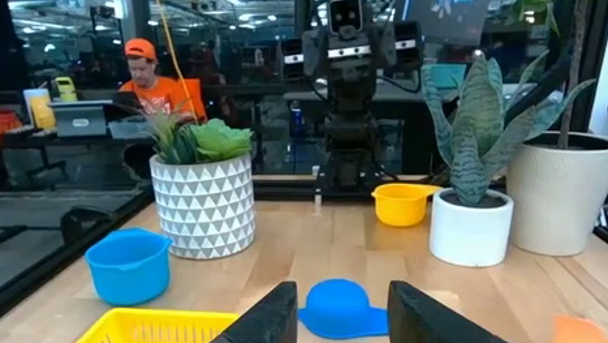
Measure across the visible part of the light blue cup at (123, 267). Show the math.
Actual size ≈ 7.9 cm
Edges: (89, 267), (168, 267)
Size in pixels = 168 - 89 = 79 px
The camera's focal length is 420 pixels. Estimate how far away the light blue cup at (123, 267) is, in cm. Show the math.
Depth = focal length · actual size / size in pixels = 420 · 7.9 / 79 = 42.0 cm
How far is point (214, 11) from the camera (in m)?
3.116
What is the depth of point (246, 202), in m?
0.567
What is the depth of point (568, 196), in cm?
49.9
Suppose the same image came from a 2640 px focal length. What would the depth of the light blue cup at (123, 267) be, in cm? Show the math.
Depth = focal length · actual size / size in pixels = 2640 · 7.9 / 79 = 264.0 cm
